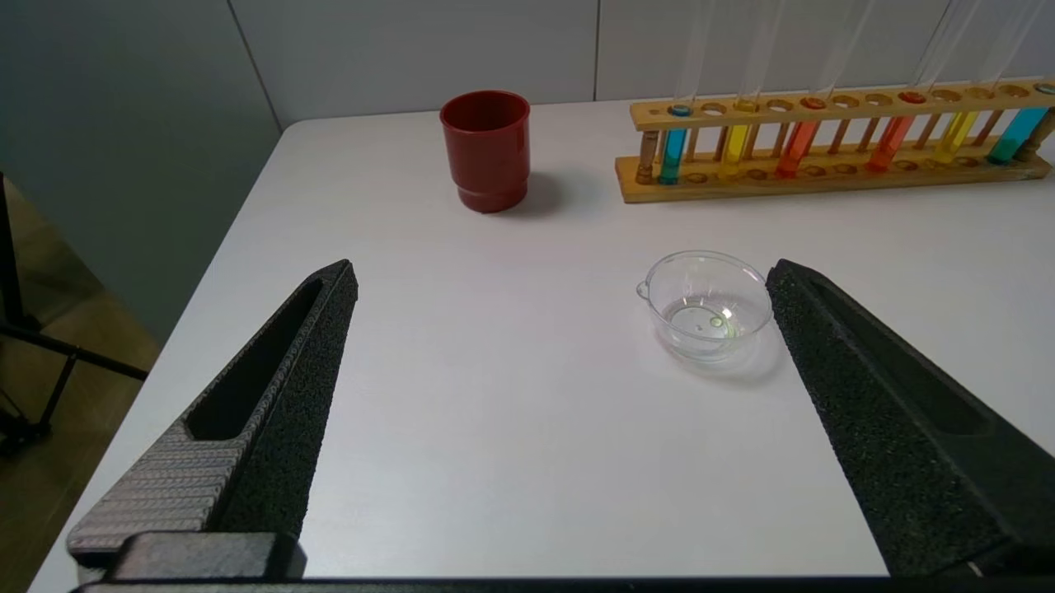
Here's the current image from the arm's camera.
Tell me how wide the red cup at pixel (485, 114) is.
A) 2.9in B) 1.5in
A)
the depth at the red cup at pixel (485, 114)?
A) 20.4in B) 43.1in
A)
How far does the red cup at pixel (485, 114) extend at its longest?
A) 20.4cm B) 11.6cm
B)
